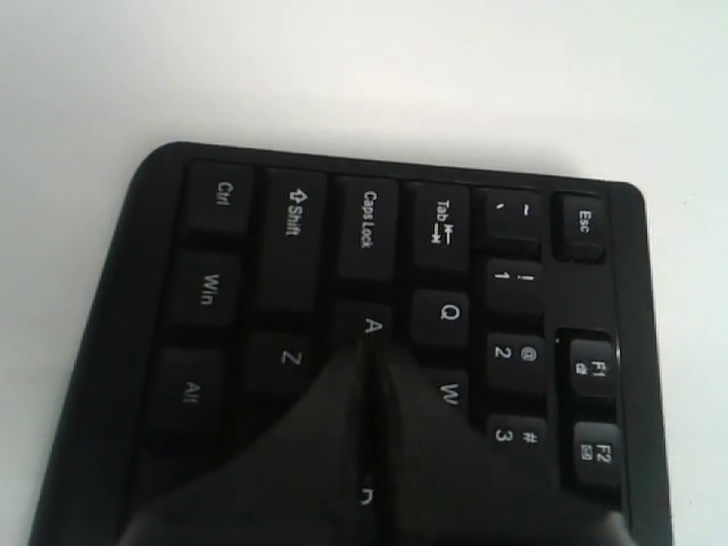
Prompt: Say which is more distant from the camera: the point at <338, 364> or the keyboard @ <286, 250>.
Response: the keyboard @ <286, 250>

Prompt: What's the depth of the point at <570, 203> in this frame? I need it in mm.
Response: about 149 mm

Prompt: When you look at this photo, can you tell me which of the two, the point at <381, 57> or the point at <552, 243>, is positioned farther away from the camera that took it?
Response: the point at <381, 57>

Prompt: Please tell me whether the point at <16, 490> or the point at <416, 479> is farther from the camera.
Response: the point at <16, 490>

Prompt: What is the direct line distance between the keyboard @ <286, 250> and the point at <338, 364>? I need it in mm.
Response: about 46 mm

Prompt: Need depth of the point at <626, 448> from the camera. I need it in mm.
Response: about 134 mm

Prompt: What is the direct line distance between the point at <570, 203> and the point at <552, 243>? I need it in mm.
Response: about 12 mm

